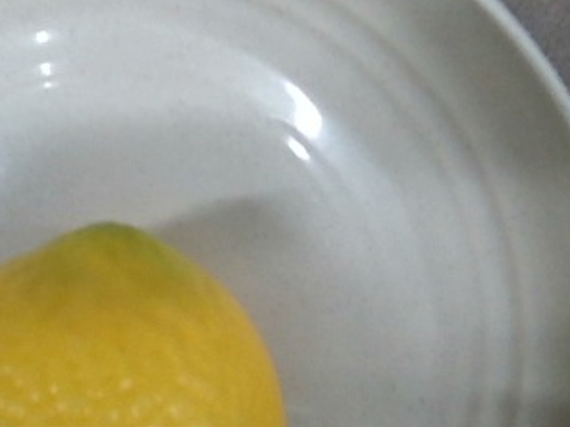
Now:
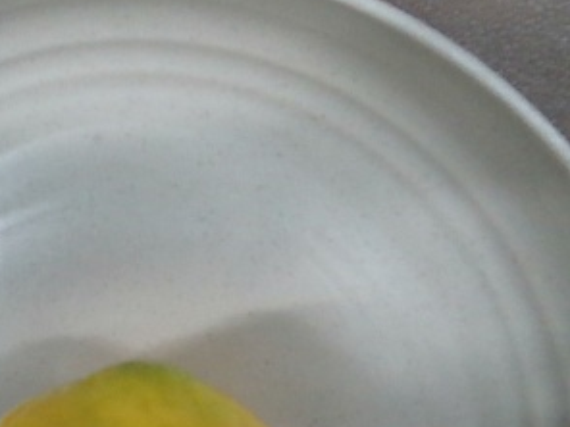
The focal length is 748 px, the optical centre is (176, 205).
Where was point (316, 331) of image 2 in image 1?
[285, 218]
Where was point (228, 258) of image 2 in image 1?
[200, 149]
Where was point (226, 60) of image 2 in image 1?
out of view
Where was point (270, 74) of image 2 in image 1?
out of view
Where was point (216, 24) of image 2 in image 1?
out of view
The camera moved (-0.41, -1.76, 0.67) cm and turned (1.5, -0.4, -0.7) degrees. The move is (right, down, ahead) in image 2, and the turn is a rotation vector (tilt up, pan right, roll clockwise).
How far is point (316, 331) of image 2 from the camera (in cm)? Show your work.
In image 1: (285, 218)
Lens distortion: small
Without the rotation = (285, 218) rotated by (-1.5, 0.4, 0.7) degrees = (290, 239)
Shift in y = 239 - 331 = -92 px
Pixels from centre = 239 - 205 = 34 px
Depth = (focal length * move down - pixels from centre * move ahead) / shift = (748 * (-1.76) - 34 * 0.67) / (-92) = (-1316.48 - 22.78) / (-92) = -1339.26 / (-92) = 14.6 cm
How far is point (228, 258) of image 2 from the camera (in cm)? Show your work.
In image 1: (200, 149)
Lens distortion: small
Without the rotation = (200, 149) rotated by (-1.5, 0.4, 0.7) degrees = (206, 169)
Shift in y = 169 - 258 = -89 px
Pixels from centre = 169 - 205 = -36 px
Depth = (focal length * move down - pixels from centre * move ahead) / shift = (748 * (-1.76) - (-36) * 0.67) / (-89) = (-1316.48 - (-24.12)) / (-89) = -1292.36 / (-89) = 14.5 cm
